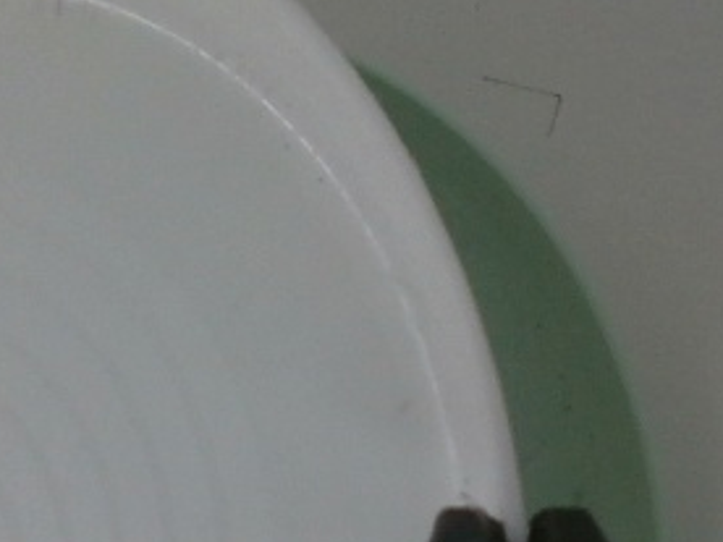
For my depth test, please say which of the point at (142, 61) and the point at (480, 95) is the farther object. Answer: point at (480, 95)
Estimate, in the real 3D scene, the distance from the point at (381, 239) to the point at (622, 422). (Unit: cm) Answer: 5.9
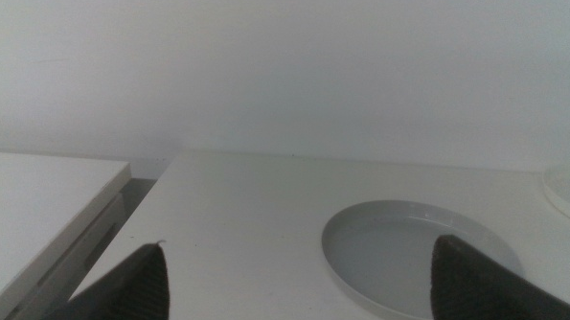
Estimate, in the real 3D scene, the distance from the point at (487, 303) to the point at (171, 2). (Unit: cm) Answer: 56.5
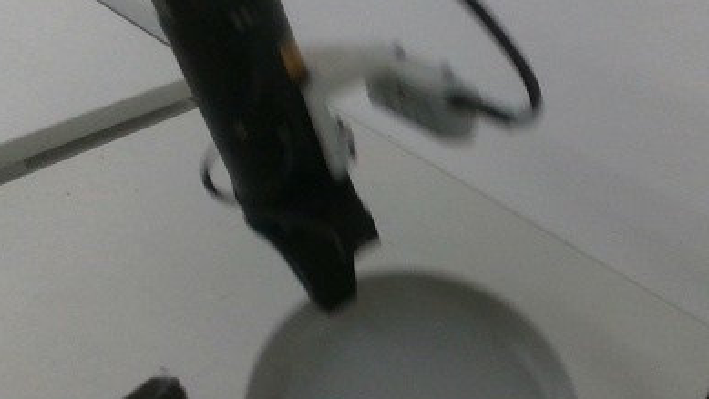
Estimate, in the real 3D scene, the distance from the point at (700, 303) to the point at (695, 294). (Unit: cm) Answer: 0.9
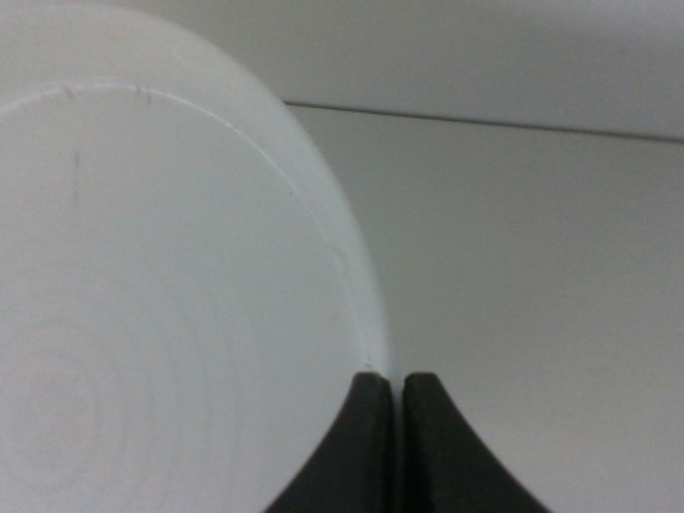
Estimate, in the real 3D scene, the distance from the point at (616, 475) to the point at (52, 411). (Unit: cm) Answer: 18.8
